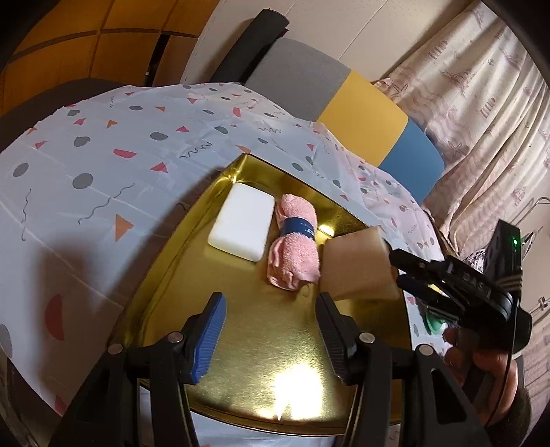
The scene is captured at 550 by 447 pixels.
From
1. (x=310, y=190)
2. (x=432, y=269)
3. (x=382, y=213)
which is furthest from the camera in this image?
(x=382, y=213)

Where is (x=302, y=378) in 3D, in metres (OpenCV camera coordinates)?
(0.031, 0.132, 0.169)

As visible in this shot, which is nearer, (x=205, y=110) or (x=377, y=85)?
(x=205, y=110)

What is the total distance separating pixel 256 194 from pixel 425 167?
1.11 meters

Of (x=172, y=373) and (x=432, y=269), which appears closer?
(x=172, y=373)

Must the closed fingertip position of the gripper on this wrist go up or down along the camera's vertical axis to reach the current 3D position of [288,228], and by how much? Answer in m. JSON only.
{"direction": "up", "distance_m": 0.048}

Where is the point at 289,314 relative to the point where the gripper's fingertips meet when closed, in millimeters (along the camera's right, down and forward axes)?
(20, 42, 78)

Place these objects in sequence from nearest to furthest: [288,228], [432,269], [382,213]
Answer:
[432,269]
[288,228]
[382,213]

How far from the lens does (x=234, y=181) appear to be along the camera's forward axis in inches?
11.24

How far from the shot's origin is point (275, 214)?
26.2cm

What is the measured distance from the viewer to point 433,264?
5.77 inches

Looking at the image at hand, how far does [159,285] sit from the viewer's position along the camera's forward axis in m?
0.16

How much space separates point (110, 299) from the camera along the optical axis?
0.433 feet

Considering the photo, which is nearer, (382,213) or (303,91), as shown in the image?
(382,213)

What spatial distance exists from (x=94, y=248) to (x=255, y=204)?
185 mm

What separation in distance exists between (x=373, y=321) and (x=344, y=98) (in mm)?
937

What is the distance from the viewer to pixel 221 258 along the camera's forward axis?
209mm

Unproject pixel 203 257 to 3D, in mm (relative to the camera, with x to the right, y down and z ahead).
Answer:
(-65, 16, 200)

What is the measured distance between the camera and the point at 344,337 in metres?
0.08

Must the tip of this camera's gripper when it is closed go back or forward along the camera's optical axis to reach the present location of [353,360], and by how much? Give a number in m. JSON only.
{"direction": "back", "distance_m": 0.063}

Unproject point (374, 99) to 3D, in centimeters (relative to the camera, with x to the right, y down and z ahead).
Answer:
(49.3, -66.6, 74.7)

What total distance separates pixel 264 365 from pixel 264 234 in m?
0.13

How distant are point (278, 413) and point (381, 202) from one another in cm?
72.7

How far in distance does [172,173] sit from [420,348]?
0.973 ft

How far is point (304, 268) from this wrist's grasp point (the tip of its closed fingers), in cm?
7.8

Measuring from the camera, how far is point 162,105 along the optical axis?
348 millimetres

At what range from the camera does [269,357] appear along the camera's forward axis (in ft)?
0.56
